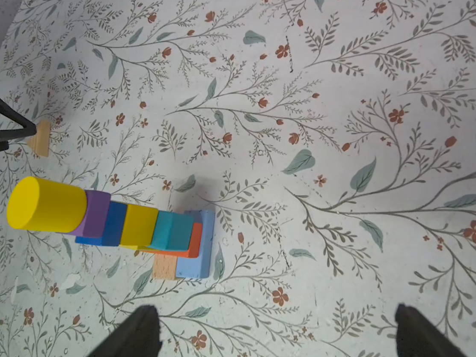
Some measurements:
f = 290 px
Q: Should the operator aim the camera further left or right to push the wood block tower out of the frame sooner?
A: Right
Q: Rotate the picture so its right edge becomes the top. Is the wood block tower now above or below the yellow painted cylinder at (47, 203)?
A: Above
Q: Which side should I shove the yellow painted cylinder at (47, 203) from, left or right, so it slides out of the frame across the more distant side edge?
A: Left
